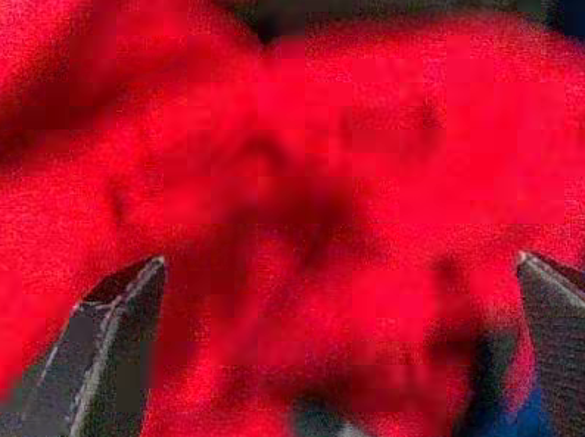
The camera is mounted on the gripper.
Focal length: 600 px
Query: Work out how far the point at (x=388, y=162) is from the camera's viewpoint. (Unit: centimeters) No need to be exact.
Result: ~17cm
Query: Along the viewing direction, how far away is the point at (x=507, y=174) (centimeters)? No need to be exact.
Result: ~16cm
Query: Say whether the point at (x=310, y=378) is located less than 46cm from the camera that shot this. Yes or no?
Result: yes
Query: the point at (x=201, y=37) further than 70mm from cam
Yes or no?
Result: yes
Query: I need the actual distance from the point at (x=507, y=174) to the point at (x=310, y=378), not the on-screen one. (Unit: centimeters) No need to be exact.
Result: ~9cm
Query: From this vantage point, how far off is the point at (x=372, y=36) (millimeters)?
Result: ~160mm
